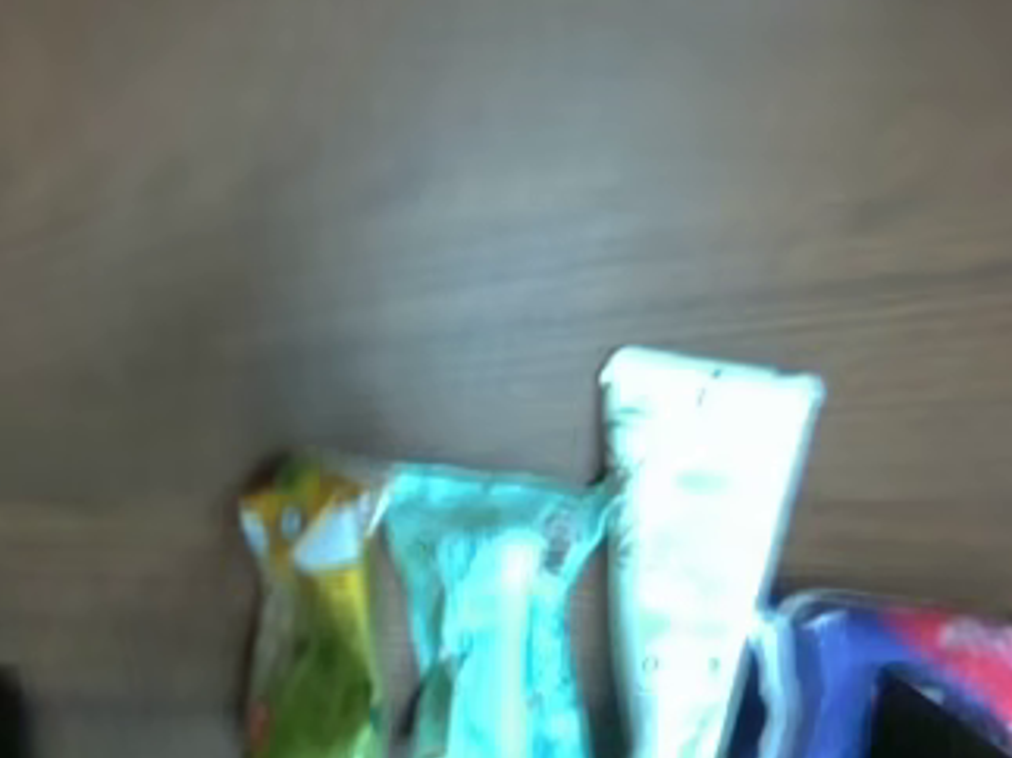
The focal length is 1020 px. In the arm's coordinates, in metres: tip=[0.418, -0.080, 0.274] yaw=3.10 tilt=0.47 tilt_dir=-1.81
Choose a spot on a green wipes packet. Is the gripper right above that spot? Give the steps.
Green wipes packet: at (493, 534)
Spot straight below the gripper: (348, 474)
Gap right in the image ≈ 0.050 m
Gap up in the image ≈ -0.023 m
Image right, in the arm's axes = (cos(yaw), sin(yaw)) = (cos(3.10), sin(3.10)) = (-0.999, 0.042)
Image up, in the arm's axes = (-sin(yaw), cos(yaw)) = (-0.042, -0.999)
Move = gap right × image right + gap up × image up = 0.050 × (-0.999, 0.042) + (-0.023) × (-0.042, -0.999) = (-0.049, 0.025) m
Goal = tip + move = (0.418, -0.080) + (-0.049, 0.025) = (0.369, -0.055) m
Distance to move = √((-0.049)² + 0.025²) = 0.055 m
Lined up (within 0.02 m)? 0.055 ≥ 0.02, so no
